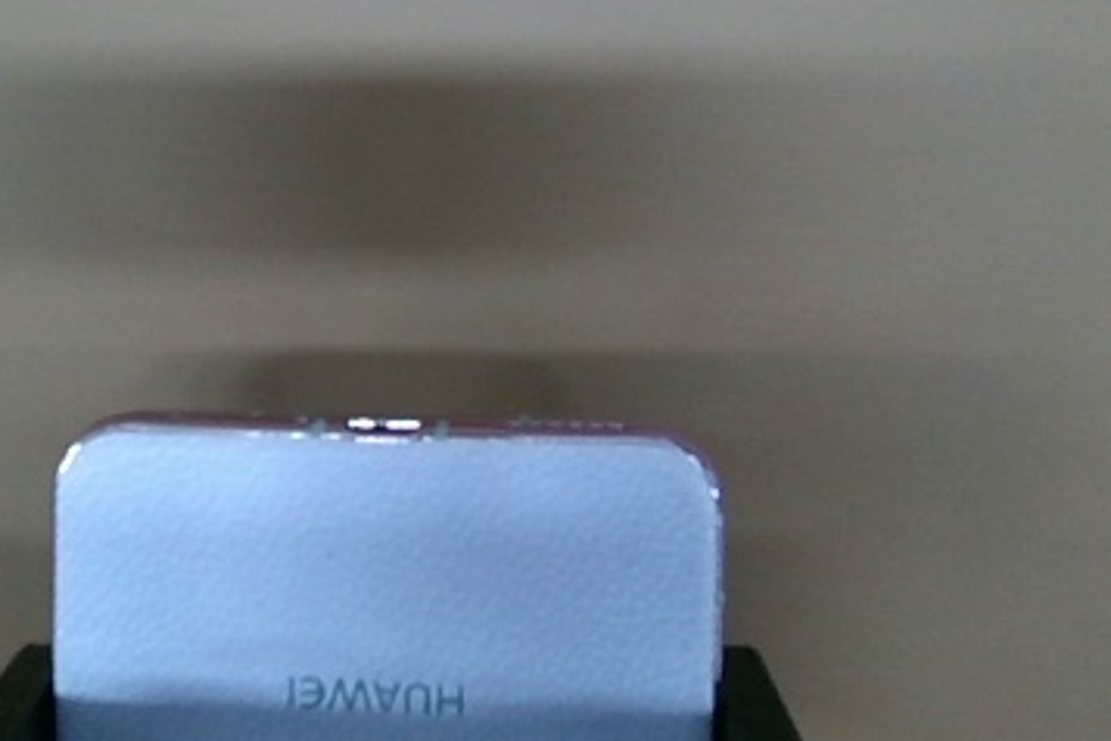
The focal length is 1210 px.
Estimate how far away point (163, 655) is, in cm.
12.9
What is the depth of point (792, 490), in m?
0.19
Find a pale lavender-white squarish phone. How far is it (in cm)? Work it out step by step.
Location: (387, 667)
Edges: (57, 691), (714, 691)
Size in pixels = 714 - 57 = 657 px
Physical size ≈ 7.1 cm
Depth = focal length · physical size / size in pixels = 1210 · 7.1 / 657 = 13.1 cm
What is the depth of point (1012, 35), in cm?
17.8
